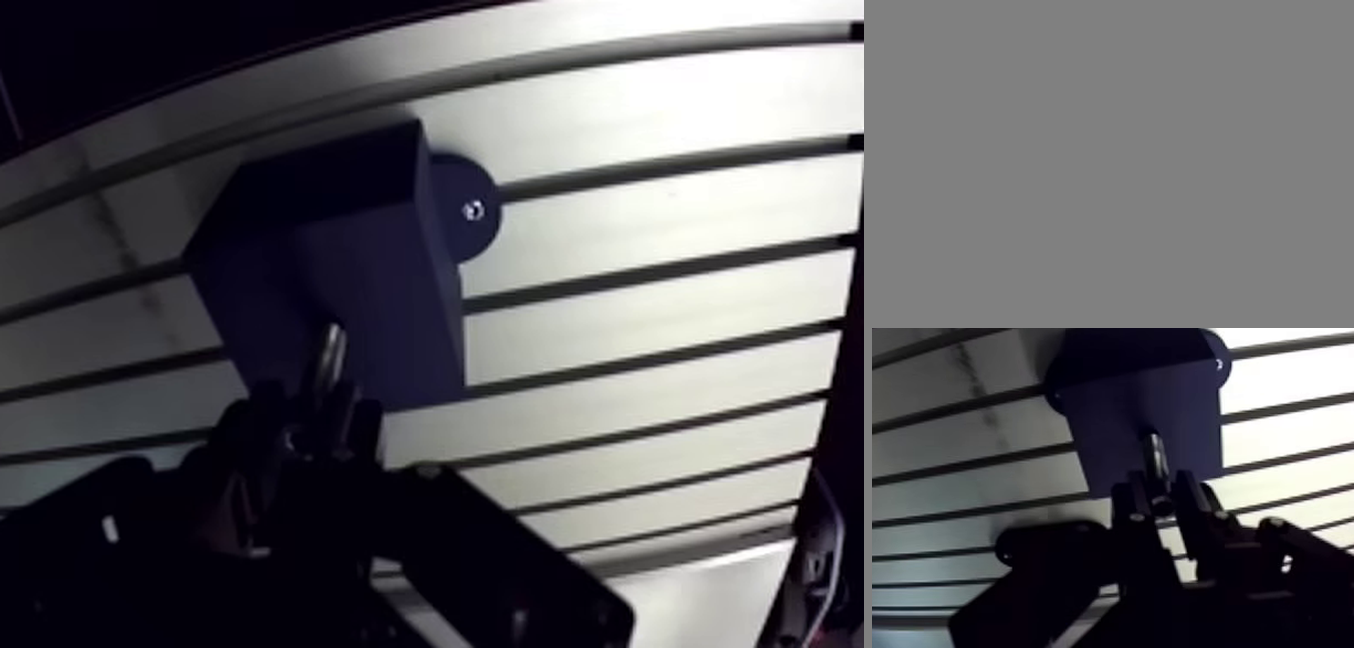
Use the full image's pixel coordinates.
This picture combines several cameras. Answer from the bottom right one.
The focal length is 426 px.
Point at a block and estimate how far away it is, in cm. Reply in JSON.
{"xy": [1144, 389], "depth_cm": 19.3}
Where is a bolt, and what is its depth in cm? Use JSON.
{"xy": [1153, 453], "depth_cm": 18.9}
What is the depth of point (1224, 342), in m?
0.25
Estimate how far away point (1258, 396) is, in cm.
27.3
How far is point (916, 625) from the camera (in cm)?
47.0
